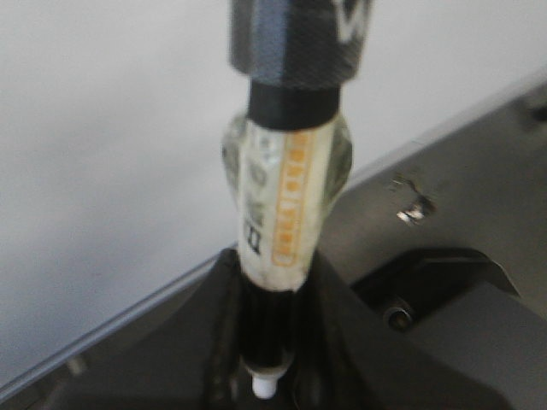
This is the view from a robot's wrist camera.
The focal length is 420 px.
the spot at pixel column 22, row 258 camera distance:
23.3 cm
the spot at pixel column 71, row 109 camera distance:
18.5 cm
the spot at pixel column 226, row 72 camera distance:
20.8 cm
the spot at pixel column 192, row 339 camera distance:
7.4 cm
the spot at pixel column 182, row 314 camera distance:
8.3 cm
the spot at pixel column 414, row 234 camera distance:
101.5 cm
